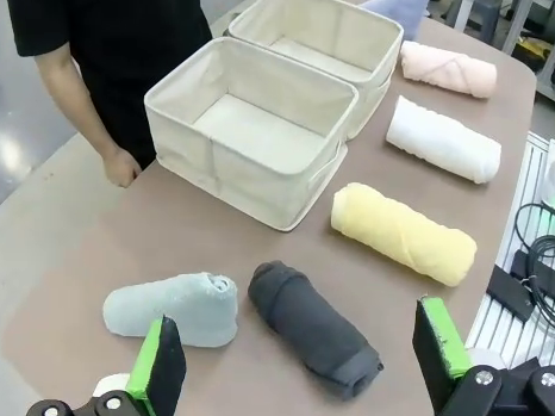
Which is the closer of the two, the yellow roll seen at <437, 250> or the white roll seen at <435, 137>?
a) the white roll
b) the yellow roll
b
Planning a pinch grasp on the yellow roll seen at <437, 250>: how wide is it?
a) 0.041 m
b) 0.076 m
c) 0.022 m
d) 0.012 m
b
